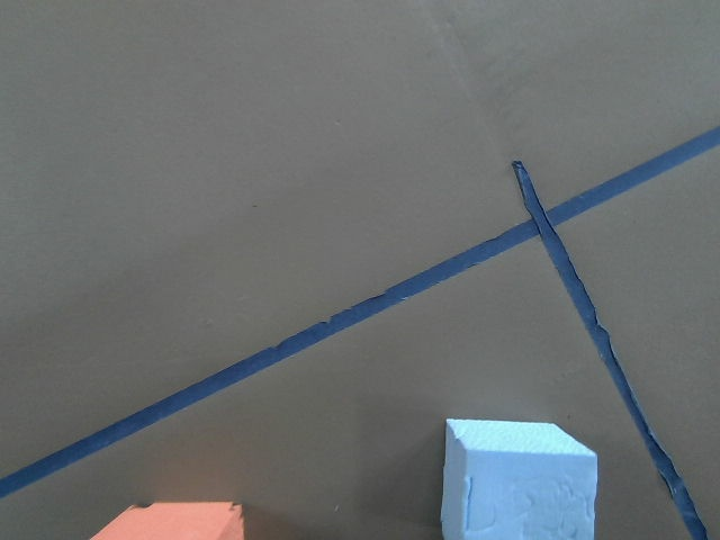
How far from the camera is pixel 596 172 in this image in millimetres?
291

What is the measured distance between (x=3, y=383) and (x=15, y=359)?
0.049ft

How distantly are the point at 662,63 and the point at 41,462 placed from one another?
1.368ft

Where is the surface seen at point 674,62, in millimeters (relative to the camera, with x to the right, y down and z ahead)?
(177, -119, 293)

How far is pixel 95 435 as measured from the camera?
29.5 centimetres

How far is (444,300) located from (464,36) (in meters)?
0.151

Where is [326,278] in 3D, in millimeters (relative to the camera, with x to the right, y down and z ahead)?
(-19, 3, 294)

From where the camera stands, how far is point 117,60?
303 mm

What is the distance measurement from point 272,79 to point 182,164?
71 millimetres

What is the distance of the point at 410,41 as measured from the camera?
0.979ft

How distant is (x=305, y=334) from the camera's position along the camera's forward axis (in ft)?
0.963

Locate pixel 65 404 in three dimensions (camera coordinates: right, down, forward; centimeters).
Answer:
(-16.7, 7.5, 29.6)

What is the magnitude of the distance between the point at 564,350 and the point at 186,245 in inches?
8.63

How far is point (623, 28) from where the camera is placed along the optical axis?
294 mm

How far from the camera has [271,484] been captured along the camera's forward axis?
291 millimetres

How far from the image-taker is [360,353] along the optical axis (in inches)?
11.49

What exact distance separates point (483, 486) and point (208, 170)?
0.716ft

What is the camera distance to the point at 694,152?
0.290 meters
